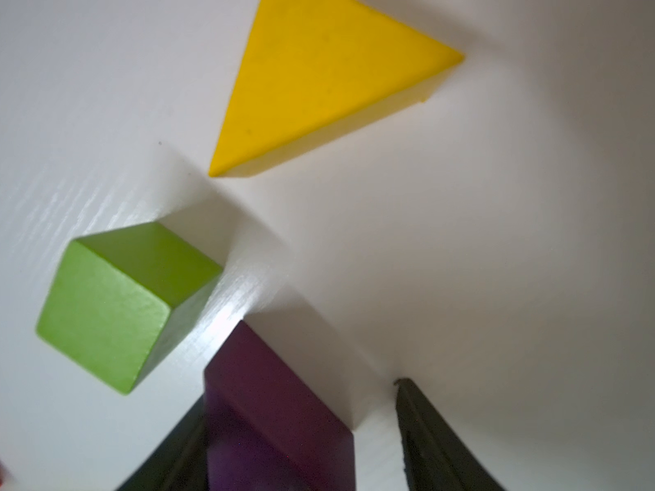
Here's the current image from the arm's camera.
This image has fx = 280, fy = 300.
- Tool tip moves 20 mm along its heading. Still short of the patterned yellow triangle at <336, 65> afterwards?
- no
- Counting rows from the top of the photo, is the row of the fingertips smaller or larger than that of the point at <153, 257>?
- larger
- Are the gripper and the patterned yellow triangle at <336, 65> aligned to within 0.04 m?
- no
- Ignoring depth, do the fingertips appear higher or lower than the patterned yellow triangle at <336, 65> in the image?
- lower
